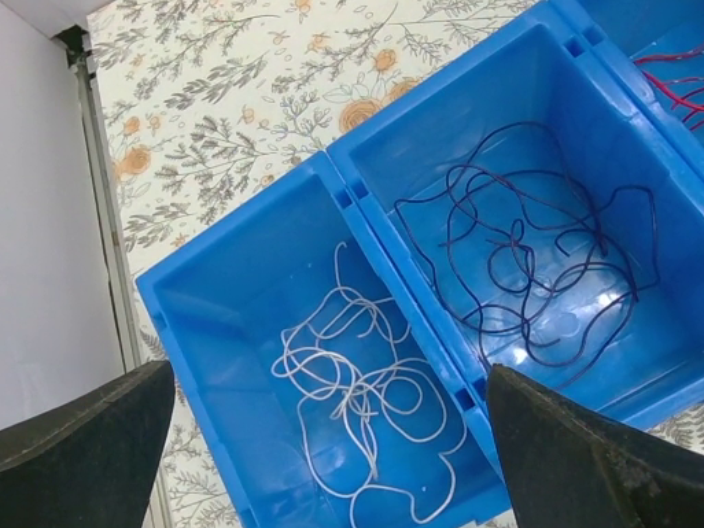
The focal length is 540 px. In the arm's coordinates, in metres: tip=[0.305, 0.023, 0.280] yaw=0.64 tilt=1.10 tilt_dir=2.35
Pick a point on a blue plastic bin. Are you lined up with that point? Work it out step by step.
Blue plastic bin: pixel (223, 299)
Spot straight below the gripper: (432, 406)
Offset right in the image ≈ -0.155 m
Offset up in the image ≈ 0.082 m
Image right, in the arm's axes = (cos(yaw), sin(yaw)) = (cos(0.64), sin(0.64)) = (0.802, 0.597)
Image up, in the arm's axes = (-sin(yaw), cos(yaw)) = (-0.597, 0.802)
Move = offset right · image right + offset up · image up = -0.155 · (0.802, 0.597) + 0.082 · (-0.597, 0.802) = (-0.173, -0.027) m
Target = tip + move = (0.305, 0.023) + (-0.173, -0.027) = (0.132, -0.004) m
Distance to move = √((-0.173)² + (-0.027)²) = 0.175 m
Lined up (within 0.02 m)? 0.175 ≥ 0.02, so no
